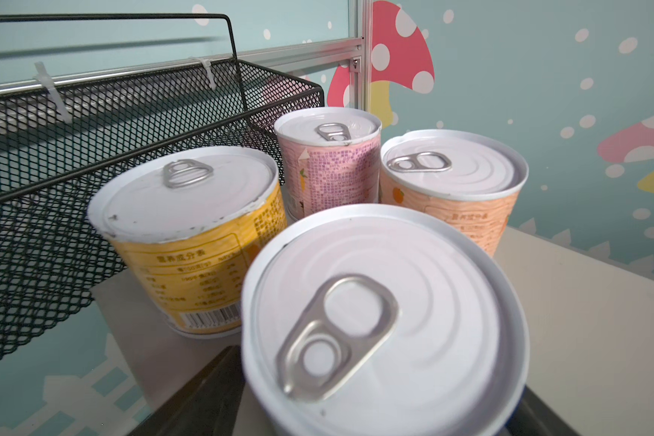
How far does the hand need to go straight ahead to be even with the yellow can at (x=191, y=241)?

Around 0.7 in to go.

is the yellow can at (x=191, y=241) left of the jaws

Yep.

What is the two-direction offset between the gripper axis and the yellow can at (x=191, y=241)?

Move 2.3 in left and 1.5 in up.

